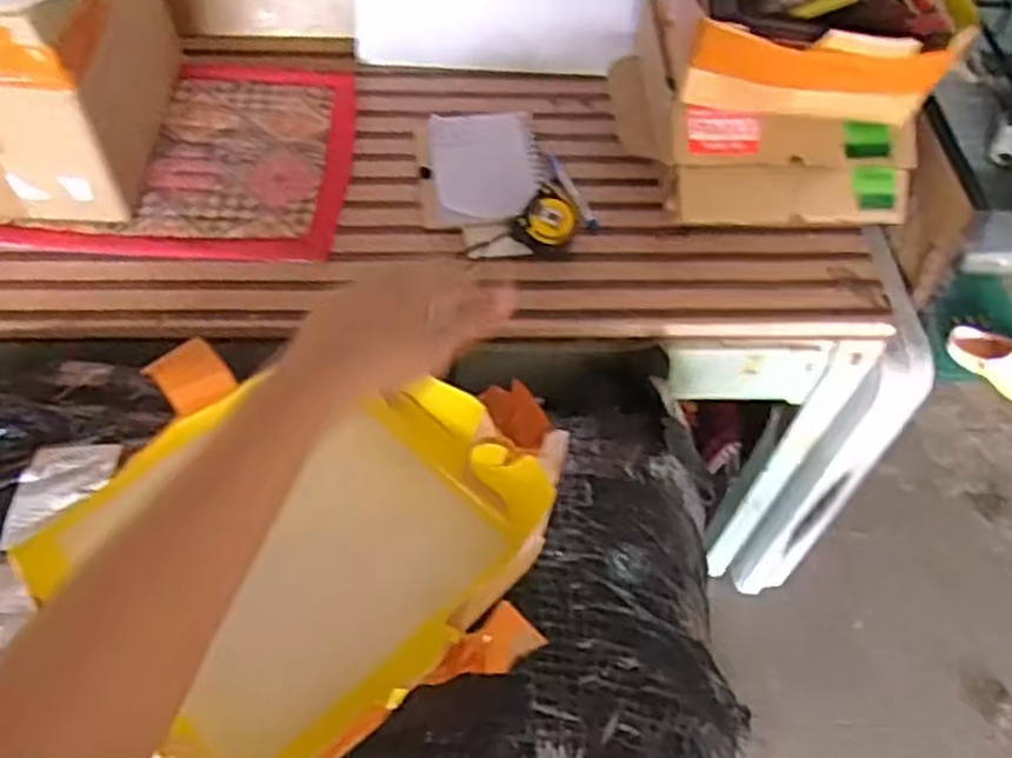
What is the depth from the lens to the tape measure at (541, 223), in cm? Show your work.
Edge pixels: (571, 199), (528, 248)
Real size across the view ≈ 7.4 cm
Size in the image = √((571 − 528)² + (248 − 199)²) = 65 px
Focal length ≈ 820 px
Depth = focal length × real size ÷ size in the image = 820 × 7.4 ÷ 65 = 93.4 cm
